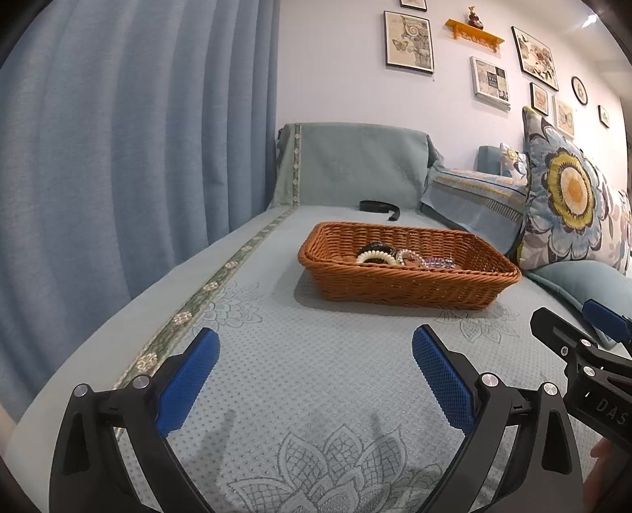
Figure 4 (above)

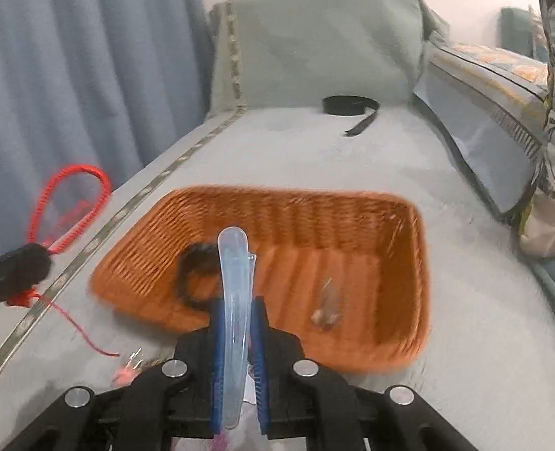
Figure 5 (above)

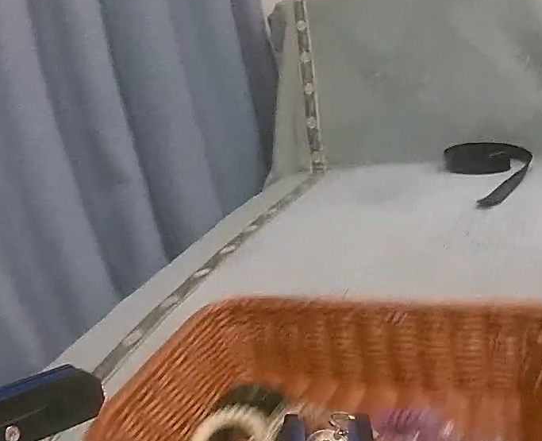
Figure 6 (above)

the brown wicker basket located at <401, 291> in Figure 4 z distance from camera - 0.276 meters
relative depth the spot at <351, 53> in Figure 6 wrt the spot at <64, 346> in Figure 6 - 0.395 meters
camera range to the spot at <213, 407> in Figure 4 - 0.152 meters
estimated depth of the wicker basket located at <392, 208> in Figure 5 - 0.301 meters
